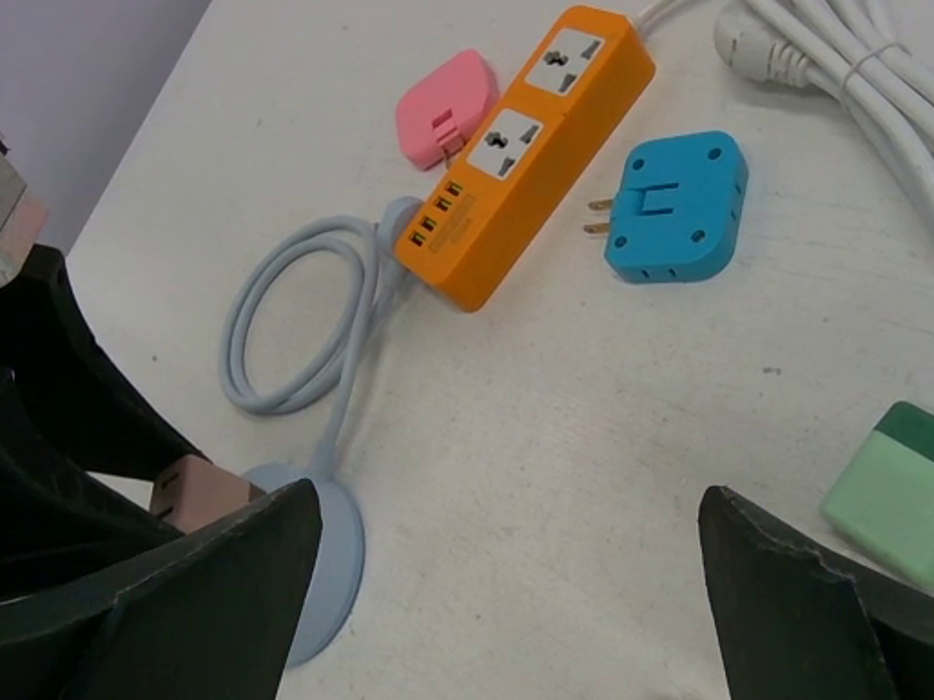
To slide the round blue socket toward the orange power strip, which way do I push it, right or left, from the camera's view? right
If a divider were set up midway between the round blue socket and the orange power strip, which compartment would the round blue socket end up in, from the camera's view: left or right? left
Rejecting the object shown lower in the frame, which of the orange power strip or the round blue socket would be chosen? the orange power strip
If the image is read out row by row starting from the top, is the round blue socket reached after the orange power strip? yes
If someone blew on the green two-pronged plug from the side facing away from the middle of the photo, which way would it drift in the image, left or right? left
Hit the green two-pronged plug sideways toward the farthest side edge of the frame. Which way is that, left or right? left
